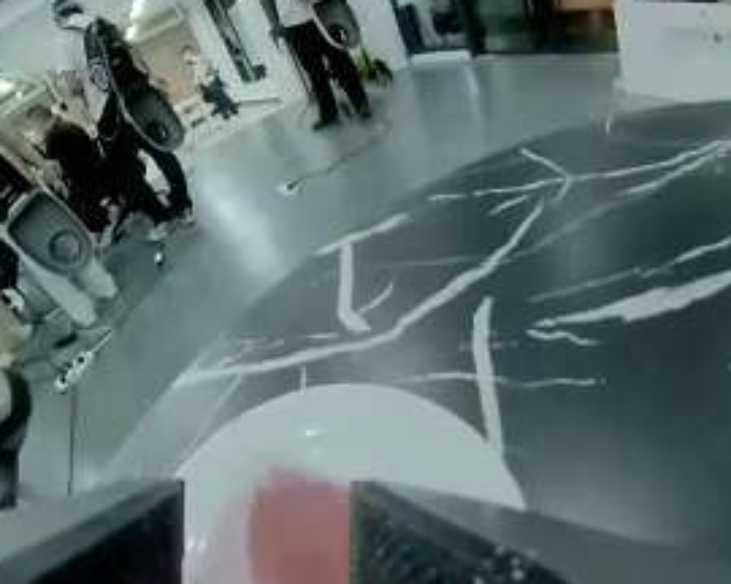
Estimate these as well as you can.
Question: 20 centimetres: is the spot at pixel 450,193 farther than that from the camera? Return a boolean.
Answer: true

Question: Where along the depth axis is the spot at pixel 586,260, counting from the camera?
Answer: ~23.1 centimetres

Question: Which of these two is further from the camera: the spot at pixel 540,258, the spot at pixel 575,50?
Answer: the spot at pixel 575,50

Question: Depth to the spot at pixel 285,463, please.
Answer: ~17.2 centimetres

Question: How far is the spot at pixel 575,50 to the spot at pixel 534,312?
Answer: ~378.5 centimetres

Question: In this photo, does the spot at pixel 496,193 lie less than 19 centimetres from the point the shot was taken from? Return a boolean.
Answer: false

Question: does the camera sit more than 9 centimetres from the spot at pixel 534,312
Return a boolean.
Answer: true

